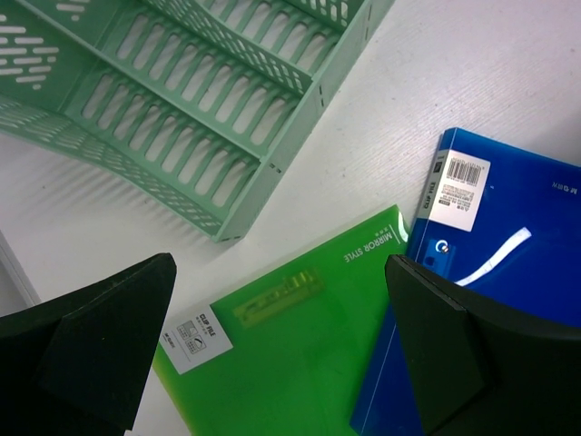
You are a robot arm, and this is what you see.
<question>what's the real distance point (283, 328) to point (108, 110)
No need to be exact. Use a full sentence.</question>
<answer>The segment joining point (283, 328) and point (108, 110) has a length of 31 centimetres.</answer>
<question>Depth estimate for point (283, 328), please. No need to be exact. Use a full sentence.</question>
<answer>From the look of it, point (283, 328) is 37 centimetres from the camera.</answer>
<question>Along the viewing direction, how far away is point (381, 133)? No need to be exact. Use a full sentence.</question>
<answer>Point (381, 133) appears at a camera distance of 36 centimetres.</answer>
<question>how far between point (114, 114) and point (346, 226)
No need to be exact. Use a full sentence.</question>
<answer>The vector from point (114, 114) to point (346, 226) has a length of 29 centimetres.</answer>
